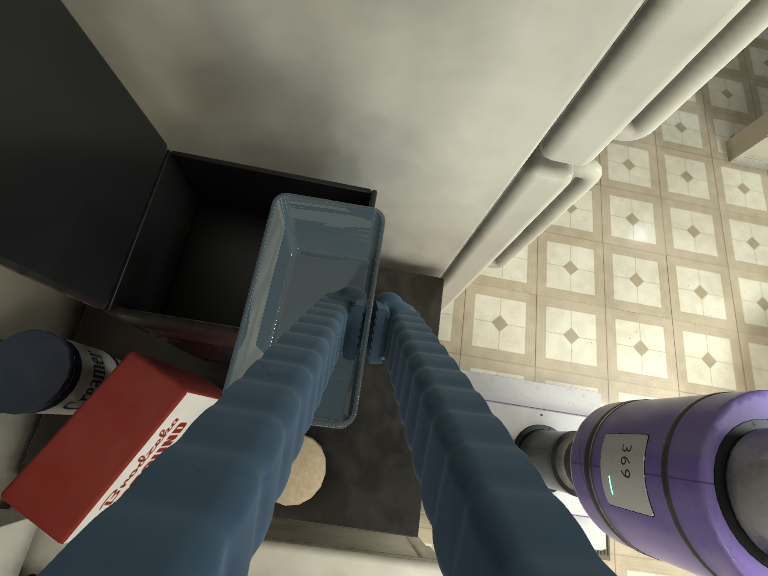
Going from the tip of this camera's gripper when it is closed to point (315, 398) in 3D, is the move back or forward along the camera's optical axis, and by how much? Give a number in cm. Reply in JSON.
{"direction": "back", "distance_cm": 13.7}

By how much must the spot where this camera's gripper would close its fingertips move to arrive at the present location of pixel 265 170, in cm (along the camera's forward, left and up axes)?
(11.0, 10.6, 14.4)

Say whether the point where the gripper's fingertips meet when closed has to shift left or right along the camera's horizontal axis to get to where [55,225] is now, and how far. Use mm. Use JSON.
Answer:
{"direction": "left", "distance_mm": 214}

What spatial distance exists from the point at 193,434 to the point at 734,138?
2811 mm

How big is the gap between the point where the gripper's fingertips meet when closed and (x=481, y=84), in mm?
225

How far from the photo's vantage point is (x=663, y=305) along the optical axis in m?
1.779

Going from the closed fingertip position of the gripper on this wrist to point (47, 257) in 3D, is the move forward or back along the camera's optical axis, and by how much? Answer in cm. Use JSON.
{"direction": "back", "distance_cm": 2.2}

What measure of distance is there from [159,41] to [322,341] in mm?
335

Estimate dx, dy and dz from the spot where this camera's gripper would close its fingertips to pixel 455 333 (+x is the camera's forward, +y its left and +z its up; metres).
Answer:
(1.321, -0.296, -0.154)

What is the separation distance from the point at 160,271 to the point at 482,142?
1.176ft

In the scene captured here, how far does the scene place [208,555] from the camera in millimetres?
66

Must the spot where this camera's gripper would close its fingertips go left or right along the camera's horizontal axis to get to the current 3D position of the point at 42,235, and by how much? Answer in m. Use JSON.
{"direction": "left", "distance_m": 0.215}

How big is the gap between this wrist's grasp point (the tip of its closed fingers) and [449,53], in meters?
0.222

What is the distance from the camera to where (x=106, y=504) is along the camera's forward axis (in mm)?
369

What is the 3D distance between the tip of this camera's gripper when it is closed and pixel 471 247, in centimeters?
38.4

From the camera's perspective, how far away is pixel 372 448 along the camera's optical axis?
613mm

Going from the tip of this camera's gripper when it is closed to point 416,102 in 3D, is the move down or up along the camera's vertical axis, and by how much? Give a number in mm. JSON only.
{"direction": "up", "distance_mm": 196}

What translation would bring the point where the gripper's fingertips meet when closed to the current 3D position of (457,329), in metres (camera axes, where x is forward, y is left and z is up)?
(1.328, -0.305, -0.139)

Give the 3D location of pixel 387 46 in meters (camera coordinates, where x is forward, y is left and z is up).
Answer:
(0.327, -0.003, 0.192)

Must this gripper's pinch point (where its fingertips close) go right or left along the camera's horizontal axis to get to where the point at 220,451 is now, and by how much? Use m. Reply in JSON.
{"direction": "left", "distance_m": 0.023}
